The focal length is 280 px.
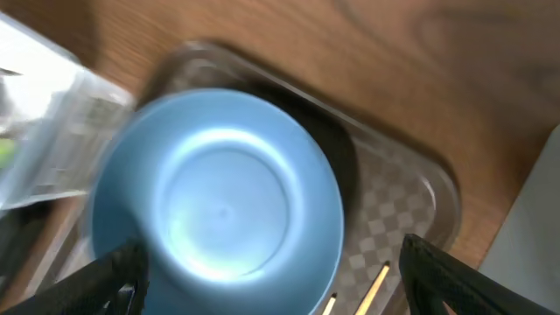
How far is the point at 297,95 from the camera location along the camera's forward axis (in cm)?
25.9

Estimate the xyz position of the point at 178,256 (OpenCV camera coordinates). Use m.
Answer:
(-0.091, 0.093, 0.262)

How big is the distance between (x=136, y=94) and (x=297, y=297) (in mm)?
234

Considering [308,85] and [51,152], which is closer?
[51,152]

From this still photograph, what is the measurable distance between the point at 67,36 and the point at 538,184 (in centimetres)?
45.4

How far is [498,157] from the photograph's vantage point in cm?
24.2

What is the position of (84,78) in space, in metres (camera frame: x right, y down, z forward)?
(-0.135, -0.054, 0.197)

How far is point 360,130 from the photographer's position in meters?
0.252

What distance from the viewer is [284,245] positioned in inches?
9.95

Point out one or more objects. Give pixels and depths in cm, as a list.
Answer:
- big blue bowl (219,201): 26.0 cm

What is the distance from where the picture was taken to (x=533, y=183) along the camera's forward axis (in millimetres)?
232

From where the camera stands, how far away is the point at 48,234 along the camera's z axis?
272mm

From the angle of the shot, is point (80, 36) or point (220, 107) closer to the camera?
point (220, 107)

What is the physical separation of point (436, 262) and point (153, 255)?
0.788 feet

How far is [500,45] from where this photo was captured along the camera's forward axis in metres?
0.247

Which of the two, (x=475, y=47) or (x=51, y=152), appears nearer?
(x=51, y=152)

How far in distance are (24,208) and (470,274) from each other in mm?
359

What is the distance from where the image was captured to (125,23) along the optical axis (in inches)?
11.11
